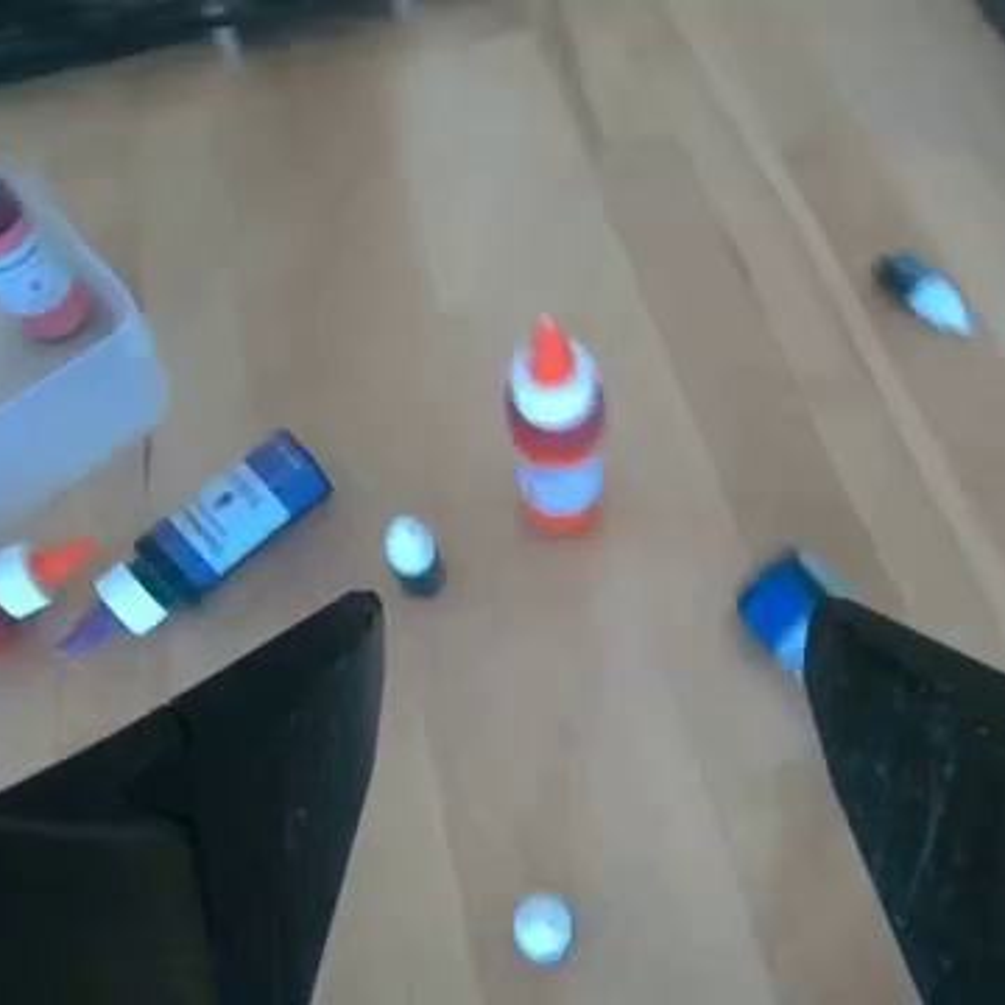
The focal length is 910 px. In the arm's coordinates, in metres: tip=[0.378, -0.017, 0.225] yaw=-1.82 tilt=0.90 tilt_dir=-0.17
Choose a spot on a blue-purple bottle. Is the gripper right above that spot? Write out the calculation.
Blue-purple bottle: pixel (269, 489)
Spot straight below the gripper: (611, 909)
Error right in the picture ≈ -0.127 m
Error up in the picture ≈ 0.149 m
Picture right, in the arm's axes = (cos(yaw), sin(yaw)) = (cos(-1.82), sin(-1.82)) = (-0.247, -0.969)
Picture up, in the arm's axes = (-sin(yaw), cos(yaw)) = (0.969, -0.247)
Move = error right × picture right + error up × picture up = -0.127 × (-0.247, -0.969) + 0.149 × (0.969, -0.247) = (0.176, 0.086) m
New position = tip + move = (0.378, -0.017) + (0.176, 0.086) = (0.554, 0.069) m
Length of the move = √(0.176² + 0.086²) = 0.196 m
Lined up (within 0.02 m)? 0.196 ≥ 0.02, so no
